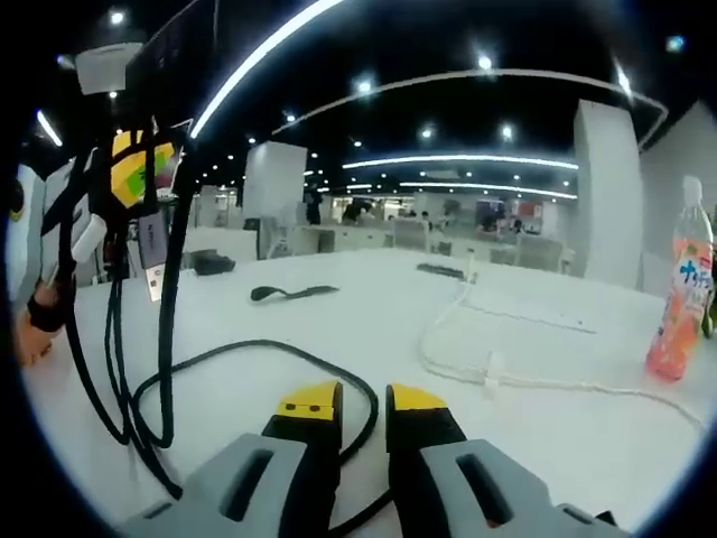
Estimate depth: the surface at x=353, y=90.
2.671 metres.
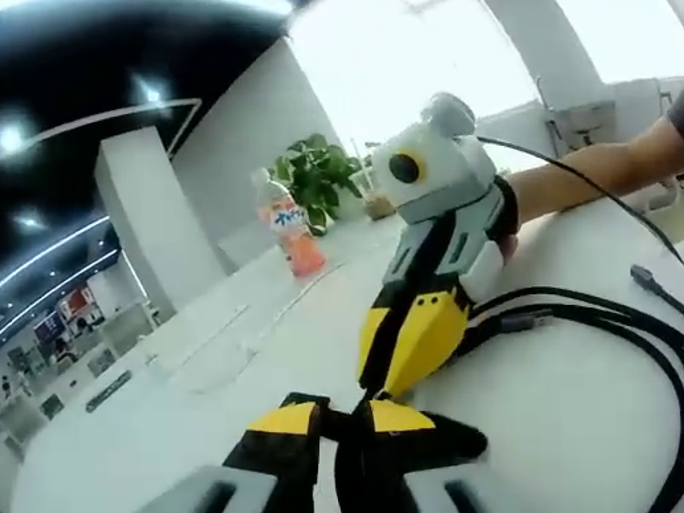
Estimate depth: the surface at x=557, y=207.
0.232 metres.
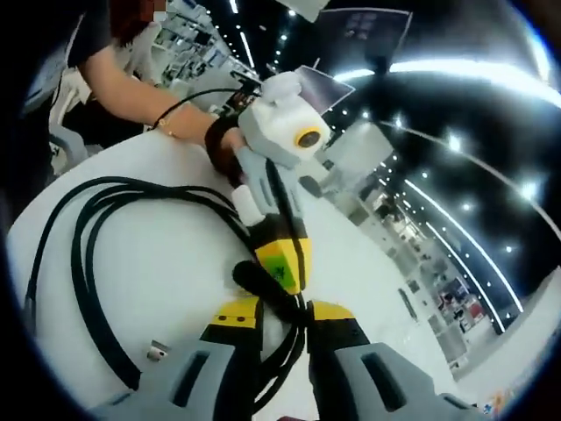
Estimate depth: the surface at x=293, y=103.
0.144 metres.
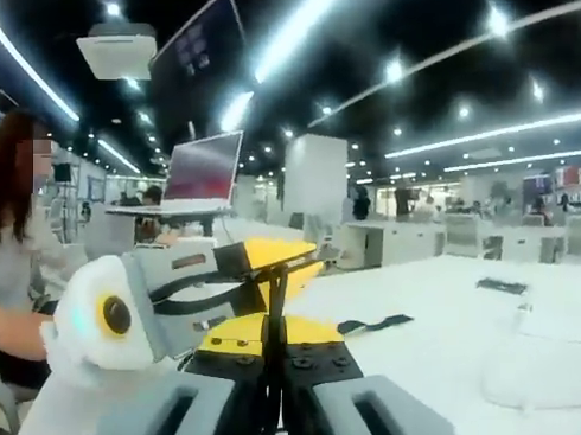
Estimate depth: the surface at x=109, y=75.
2.126 metres.
